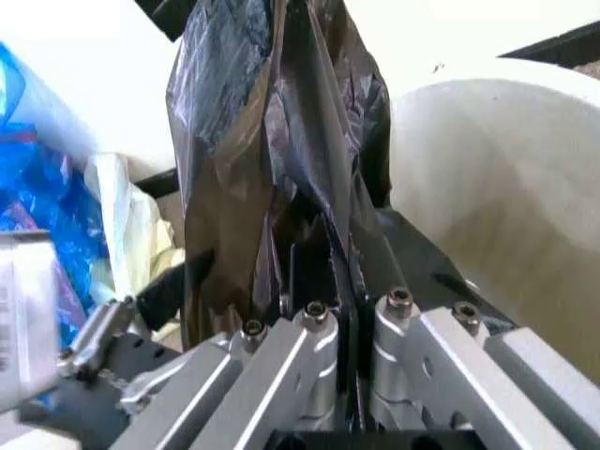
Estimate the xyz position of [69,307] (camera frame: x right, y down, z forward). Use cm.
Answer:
(-36.9, 9.5, 48.3)

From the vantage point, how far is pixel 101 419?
108mm

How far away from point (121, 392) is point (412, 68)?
0.466 meters

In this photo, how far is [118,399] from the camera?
114mm

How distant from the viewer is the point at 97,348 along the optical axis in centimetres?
12.7

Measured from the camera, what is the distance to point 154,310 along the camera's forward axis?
0.522 feet

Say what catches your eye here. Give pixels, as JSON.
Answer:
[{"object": "garbage bag", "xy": [272, 122]}, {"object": "trash bin", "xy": [487, 187]}]

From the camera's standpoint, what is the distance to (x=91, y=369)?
121mm

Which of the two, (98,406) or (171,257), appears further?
(171,257)

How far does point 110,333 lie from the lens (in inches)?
5.36

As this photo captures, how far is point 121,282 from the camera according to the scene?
20.59 inches

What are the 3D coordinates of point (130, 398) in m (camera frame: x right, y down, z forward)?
(-0.062, 0.047, 0.111)

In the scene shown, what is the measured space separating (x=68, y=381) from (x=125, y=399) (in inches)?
1.06

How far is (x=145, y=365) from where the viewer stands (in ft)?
0.414

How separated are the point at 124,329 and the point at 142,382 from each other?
1.42 inches
